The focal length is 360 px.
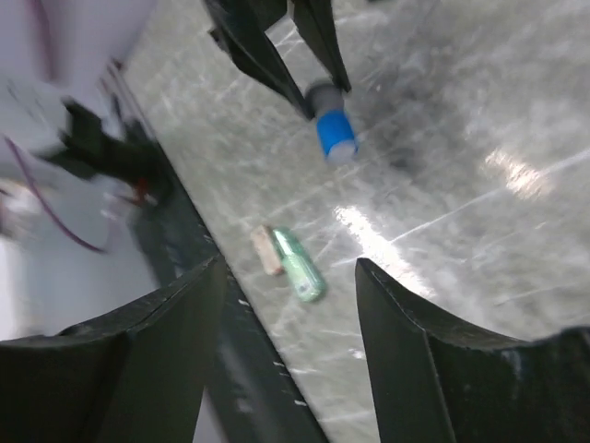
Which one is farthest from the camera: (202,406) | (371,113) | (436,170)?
(202,406)

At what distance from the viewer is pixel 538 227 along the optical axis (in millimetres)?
249

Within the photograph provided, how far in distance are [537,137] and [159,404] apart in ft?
0.939

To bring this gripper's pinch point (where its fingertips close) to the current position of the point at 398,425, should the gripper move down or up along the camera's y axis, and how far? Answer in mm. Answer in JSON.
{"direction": "down", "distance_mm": 31}

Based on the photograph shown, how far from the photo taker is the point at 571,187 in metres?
0.242

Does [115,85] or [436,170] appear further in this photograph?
[115,85]

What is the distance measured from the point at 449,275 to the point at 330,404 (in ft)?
0.518

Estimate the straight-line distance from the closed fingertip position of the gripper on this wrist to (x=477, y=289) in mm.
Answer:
182

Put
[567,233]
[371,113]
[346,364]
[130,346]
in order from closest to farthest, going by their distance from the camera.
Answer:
[130,346] → [567,233] → [346,364] → [371,113]

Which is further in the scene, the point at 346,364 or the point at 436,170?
the point at 346,364

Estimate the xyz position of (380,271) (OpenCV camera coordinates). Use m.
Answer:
(0.027, 0.018, 0.123)

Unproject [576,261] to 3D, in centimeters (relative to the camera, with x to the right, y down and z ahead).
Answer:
(18.0, 2.7, 23.4)

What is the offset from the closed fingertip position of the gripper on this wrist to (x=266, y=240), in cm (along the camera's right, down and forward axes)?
(-3.2, 0.4, 23.5)

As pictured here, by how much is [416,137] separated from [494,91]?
0.222ft

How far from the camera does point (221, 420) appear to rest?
394 mm

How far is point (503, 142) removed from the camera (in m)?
0.271

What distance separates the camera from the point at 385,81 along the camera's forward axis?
340 mm

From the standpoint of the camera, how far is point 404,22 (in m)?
0.338

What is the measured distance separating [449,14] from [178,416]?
13.98 inches

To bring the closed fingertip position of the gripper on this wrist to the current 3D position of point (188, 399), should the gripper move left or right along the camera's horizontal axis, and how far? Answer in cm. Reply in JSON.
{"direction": "left", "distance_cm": 2.8}

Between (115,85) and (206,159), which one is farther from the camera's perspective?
(115,85)

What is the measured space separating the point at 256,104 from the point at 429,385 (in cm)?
42.4

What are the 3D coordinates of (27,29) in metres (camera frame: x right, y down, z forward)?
(-0.479, -0.332, 0.625)

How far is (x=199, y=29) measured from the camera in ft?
1.801

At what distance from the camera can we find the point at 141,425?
3.01 inches

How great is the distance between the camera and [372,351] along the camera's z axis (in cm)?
11.5

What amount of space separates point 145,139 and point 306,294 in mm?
409
